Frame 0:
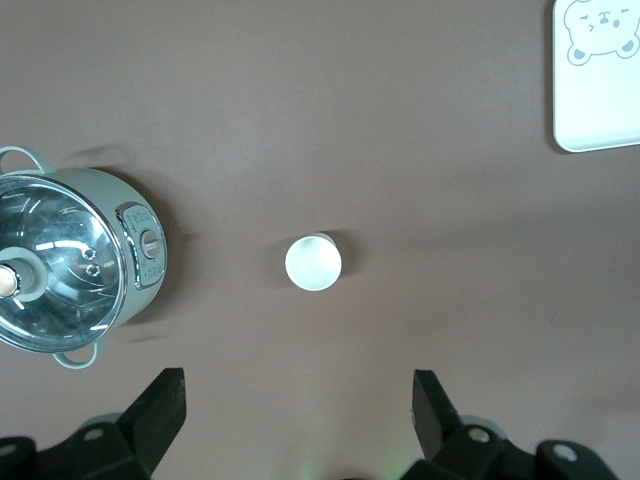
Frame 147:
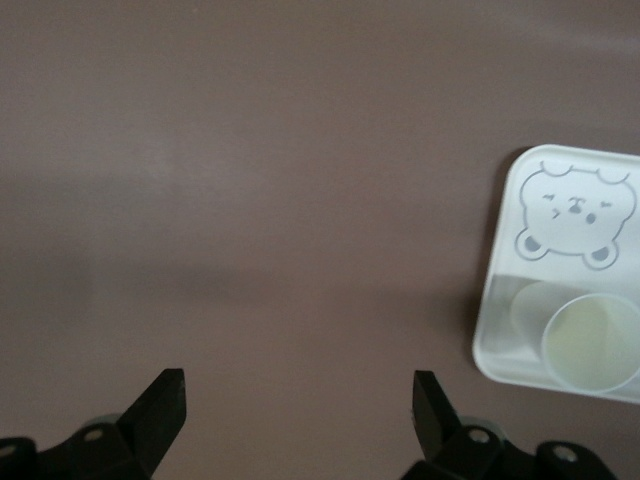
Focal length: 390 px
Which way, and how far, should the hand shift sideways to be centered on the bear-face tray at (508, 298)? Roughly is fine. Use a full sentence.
The off-center distance of the bear-face tray at (508, 298) from the gripper centerline is 18 cm right.
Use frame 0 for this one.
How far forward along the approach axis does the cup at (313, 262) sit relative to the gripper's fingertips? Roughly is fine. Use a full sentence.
Along the tool axis, the cup at (313, 262) sits beyond the tool tip by 39 cm.
